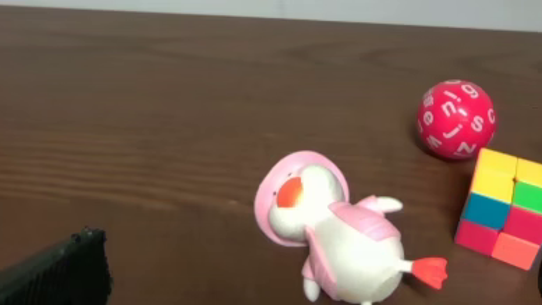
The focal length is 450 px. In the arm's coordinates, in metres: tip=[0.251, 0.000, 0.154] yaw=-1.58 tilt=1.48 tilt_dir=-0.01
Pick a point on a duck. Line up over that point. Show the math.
Duck: pixel (357, 265)
Going straight down, the gripper lands: below the picture
Offset right in the picture ~ 0.027 m
Offset up in the picture ~ 0.094 m
Picture right, in the arm's axes = (cos(yaw), sin(yaw)) = (cos(-1.58), sin(-1.58)) = (-0.009, -1.000)
Picture up, in the arm's axes = (-sin(yaw), cos(yaw)) = (1.000, -0.009)
Move = offset right * picture right + offset up * picture up = 0.027 * (-0.009, -1.000) + 0.094 * (1.000, -0.009) = (0.094, -0.028) m
Target = tip + move = (0.251, 0.000) + (0.094, -0.028) = (0.345, -0.028) m
Length of the move = sqrt(0.094**2 + (-0.028)**2) = 0.098 m
Already lined up (within 0.02 m)? 0.098 >= 0.02, so no
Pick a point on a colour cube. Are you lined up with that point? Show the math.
Colour cube: pixel (507, 213)
Going straight down, the gripper lands: below the picture
Offset right in the picture ~ 0.121 m
Offset up in the picture ~ 0.133 m
Picture right, in the arm's axes = (cos(yaw), sin(yaw)) = (cos(-1.58), sin(-1.58)) = (-0.009, -1.000)
Picture up, in the arm's axes = (-sin(yaw), cos(yaw)) = (1.000, -0.009)
Move = offset right * picture right + offset up * picture up = 0.121 * (-0.009, -1.000) + 0.133 * (1.000, -0.009) = (0.132, -0.122) m
Target = tip + move = (0.251, 0.000) + (0.132, -0.122) = (0.383, -0.122) m
Length of the move = sqrt(0.132**2 + (-0.122)**2) = 0.180 m
Lined up (within 0.02 m)? 0.180 >= 0.02, so no
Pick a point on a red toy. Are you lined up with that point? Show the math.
Red toy: pixel (456, 116)
Going straight down, the gripper lands: below the picture
Offset right in the picture ~ 0.109 m
Offset up in the picture ~ 0.223 m
Picture right, in the arm's axes = (cos(yaw), sin(yaw)) = (cos(-1.58), sin(-1.58)) = (-0.009, -1.000)
Picture up, in the arm's axes = (-sin(yaw), cos(yaw)) = (1.000, -0.009)
Move = offset right * picture right + offset up * picture up = 0.109 * (-0.009, -1.000) + 0.223 * (1.000, -0.009) = (0.222, -0.111) m
Target = tip + move = (0.251, 0.000) + (0.222, -0.111) = (0.473, -0.111) m
Length of the move = sqrt(0.222**2 + (-0.111)**2) = 0.248 m
Lined up (within 0.02 m)? 0.248 >= 0.02, so no
